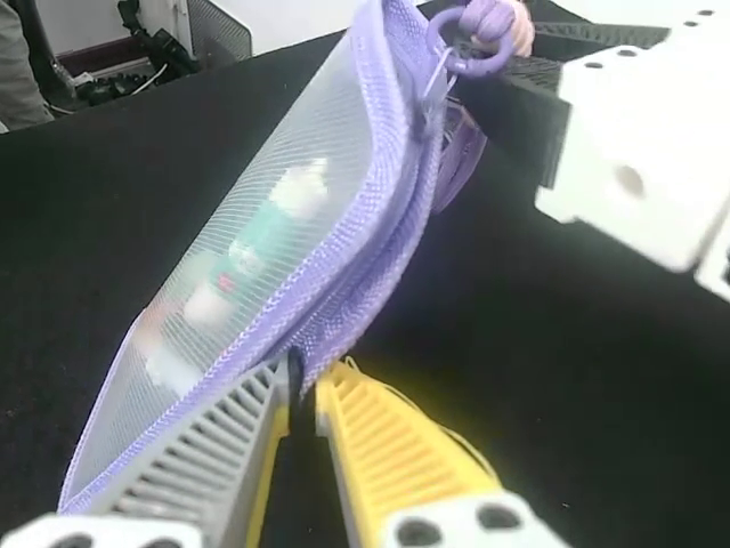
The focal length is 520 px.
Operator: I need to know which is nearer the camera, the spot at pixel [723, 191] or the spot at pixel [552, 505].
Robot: I'd say the spot at pixel [723, 191].
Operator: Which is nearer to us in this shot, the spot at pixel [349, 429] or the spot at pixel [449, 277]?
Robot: It's the spot at pixel [349, 429].
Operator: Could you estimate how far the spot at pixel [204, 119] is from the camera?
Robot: About 409 millimeters from the camera.
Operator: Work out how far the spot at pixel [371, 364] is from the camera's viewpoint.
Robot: About 292 millimeters from the camera.
